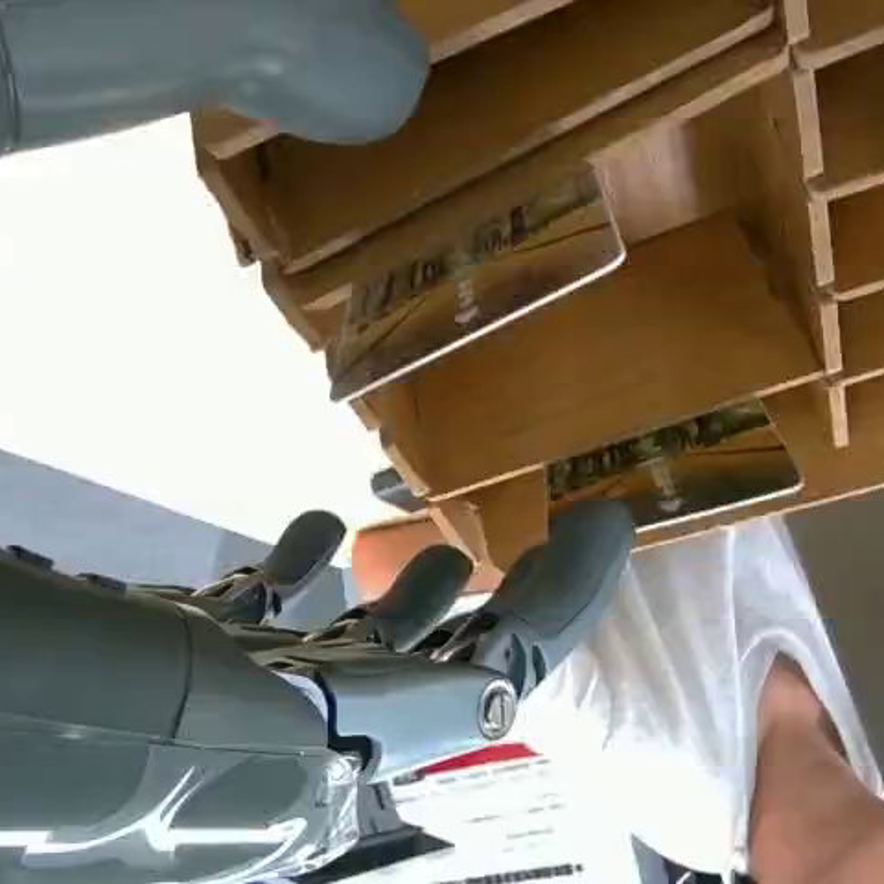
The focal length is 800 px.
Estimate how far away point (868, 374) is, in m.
0.17
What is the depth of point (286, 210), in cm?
15.9
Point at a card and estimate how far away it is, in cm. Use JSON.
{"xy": [546, 247], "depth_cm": 13.0}
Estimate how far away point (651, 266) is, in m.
0.20
